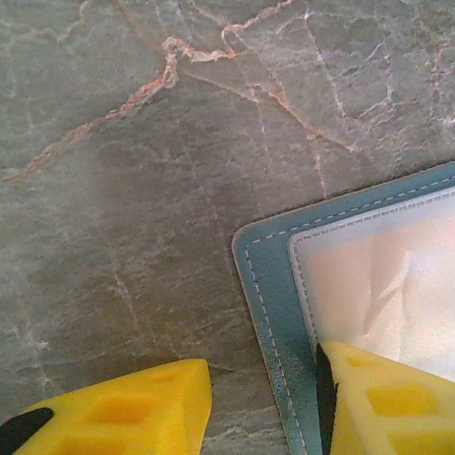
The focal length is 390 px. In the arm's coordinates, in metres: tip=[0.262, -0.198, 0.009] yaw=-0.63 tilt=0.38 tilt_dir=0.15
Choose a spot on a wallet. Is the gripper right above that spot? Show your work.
Wallet: pixel (436, 270)
Where the gripper would land: (256, 359)
Offset right in the picture ≈ 0.047 m
Offset up in the picture ≈ 0.019 m
Picture right, in the arm's axes = (cos(yaw), sin(yaw)) = (cos(-0.63), sin(-0.63)) = (0.808, -0.589)
Picture up, in the arm's axes = (-sin(yaw), cos(yaw)) = (0.589, 0.808)
Move = offset right * picture right + offset up * picture up = 0.047 * (0.808, -0.589) + 0.019 * (0.589, 0.808) = (0.049, -0.012) m
Target = tip + move = (0.262, -0.198) + (0.049, -0.012) = (0.311, -0.210) m
Length of the move = sqrt(0.049^2 + (-0.012)^2) = 0.050 m
Lined up (within 0.02 m)? 0.050 >= 0.02, so no
